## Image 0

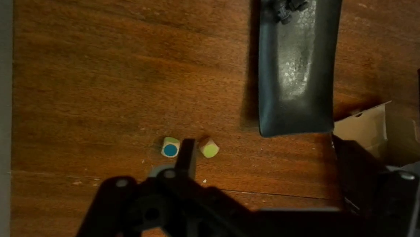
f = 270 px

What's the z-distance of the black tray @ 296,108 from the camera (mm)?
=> 343 millimeters
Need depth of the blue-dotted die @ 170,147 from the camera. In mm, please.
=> 324 millimeters
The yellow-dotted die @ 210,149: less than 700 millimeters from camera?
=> Yes
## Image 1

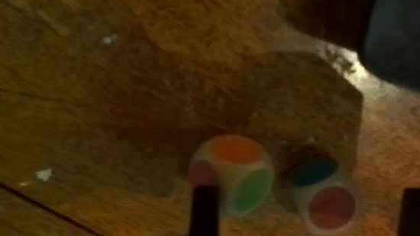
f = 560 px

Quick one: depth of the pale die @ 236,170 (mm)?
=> 165 millimeters
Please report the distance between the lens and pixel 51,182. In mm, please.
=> 185 millimeters
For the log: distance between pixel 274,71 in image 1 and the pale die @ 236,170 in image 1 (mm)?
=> 36 millimeters
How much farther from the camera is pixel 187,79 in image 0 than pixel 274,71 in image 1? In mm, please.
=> 141 millimeters
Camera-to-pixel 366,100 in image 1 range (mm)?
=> 187 millimeters
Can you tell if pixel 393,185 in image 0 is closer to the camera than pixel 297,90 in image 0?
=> Yes
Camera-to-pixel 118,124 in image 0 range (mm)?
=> 325 millimeters
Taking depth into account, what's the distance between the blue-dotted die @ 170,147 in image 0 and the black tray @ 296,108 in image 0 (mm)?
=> 167 millimeters
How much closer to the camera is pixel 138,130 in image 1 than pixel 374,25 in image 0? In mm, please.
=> 160 millimeters
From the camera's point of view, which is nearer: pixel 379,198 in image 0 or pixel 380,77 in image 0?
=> Pixel 379,198 in image 0
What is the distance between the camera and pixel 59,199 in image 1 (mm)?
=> 187 millimeters
